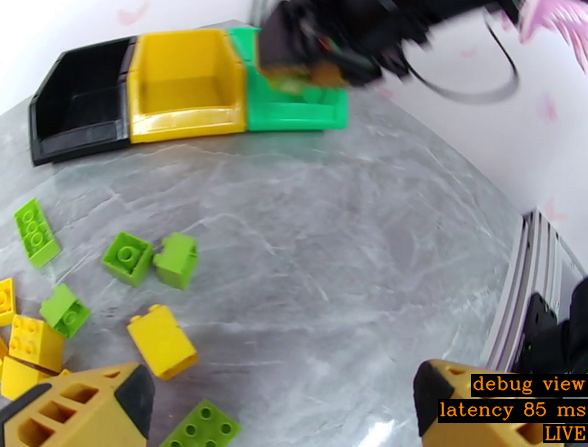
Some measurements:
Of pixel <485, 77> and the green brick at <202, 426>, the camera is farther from pixel <485, 77>.
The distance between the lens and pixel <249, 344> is 21.8 cm.
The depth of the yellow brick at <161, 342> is 17.6 cm.
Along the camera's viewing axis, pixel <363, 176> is 34.3 cm out.
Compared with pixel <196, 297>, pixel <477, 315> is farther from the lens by 3.9 cm.
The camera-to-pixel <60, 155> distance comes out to 24.3 cm.
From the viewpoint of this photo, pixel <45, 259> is 20.2 cm away.
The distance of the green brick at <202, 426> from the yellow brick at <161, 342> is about 6.1 cm.
